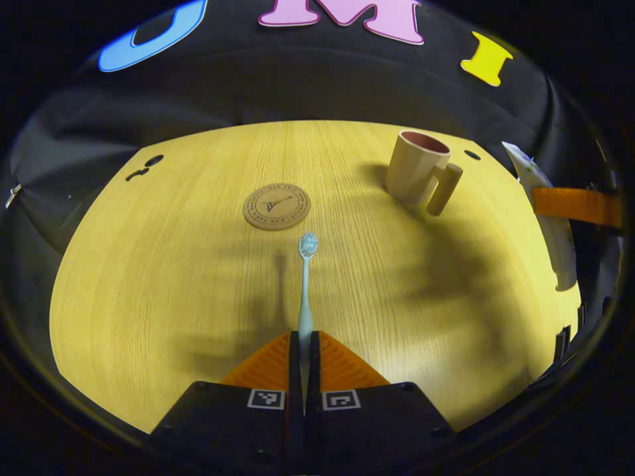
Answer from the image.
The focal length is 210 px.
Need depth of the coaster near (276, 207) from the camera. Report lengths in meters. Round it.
0.27
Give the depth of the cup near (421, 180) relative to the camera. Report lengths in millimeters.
234
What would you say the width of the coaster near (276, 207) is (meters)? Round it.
0.09
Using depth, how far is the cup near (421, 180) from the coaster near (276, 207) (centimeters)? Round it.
19
